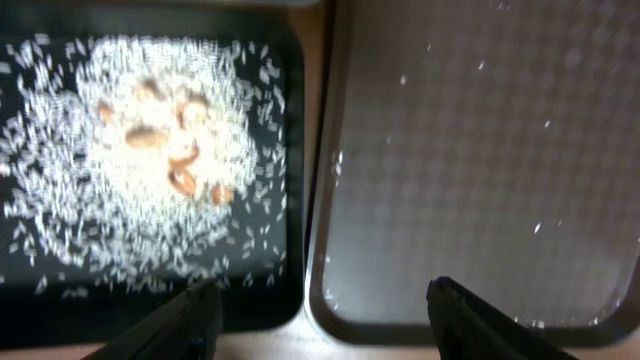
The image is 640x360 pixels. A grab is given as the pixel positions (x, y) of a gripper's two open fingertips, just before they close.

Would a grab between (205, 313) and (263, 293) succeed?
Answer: No

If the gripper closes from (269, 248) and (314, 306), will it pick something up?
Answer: Yes

